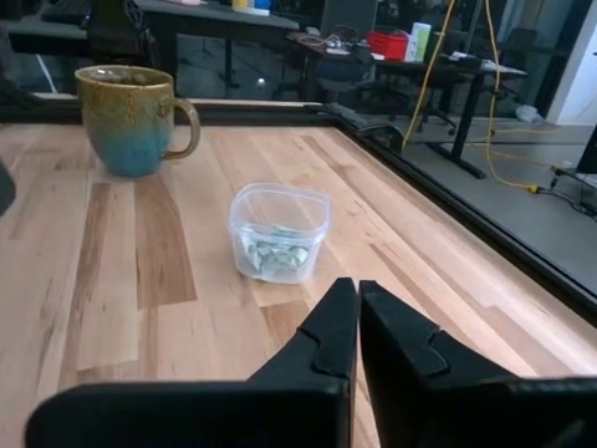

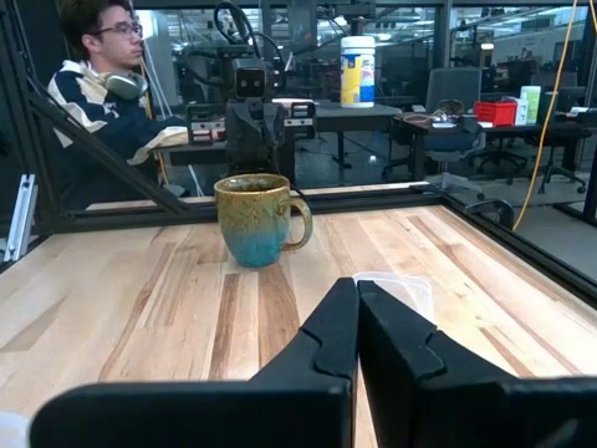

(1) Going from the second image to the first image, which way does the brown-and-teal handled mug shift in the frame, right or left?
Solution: left
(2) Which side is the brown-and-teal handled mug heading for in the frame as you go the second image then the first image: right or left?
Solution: left
